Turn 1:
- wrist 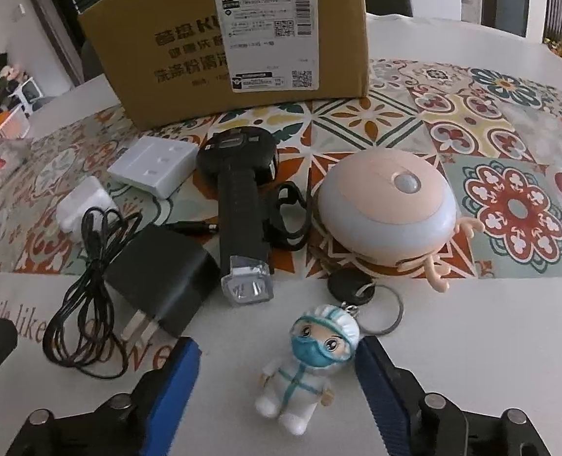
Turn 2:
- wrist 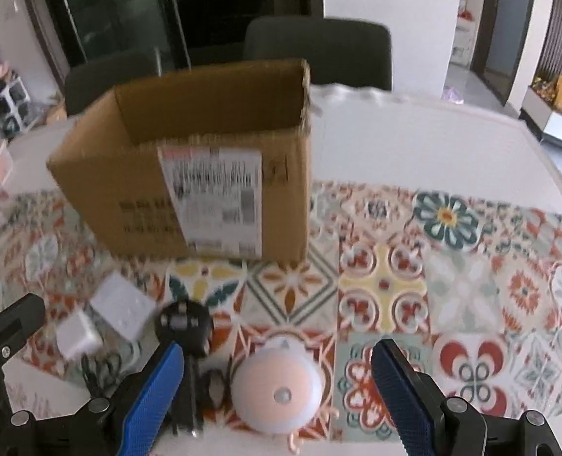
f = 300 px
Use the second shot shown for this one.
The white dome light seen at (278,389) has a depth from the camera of 19.9 cm.
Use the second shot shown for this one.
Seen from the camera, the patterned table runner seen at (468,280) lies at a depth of 27.8 cm.
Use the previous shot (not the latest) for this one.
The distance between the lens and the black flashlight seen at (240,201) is 15.0 cm.
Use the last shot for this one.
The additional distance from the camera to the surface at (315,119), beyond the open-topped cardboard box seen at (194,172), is 27.1 cm.
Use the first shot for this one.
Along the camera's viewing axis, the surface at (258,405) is 10.0 cm out.
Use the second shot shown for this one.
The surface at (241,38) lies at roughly 285.8 cm from the camera.
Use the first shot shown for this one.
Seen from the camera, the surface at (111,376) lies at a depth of 12.9 cm.
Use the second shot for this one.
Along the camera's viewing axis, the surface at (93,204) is 24.9 cm out.
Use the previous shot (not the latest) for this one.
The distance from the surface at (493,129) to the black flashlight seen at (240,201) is 22.1 cm.
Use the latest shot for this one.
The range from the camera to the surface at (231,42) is 290.8 cm.
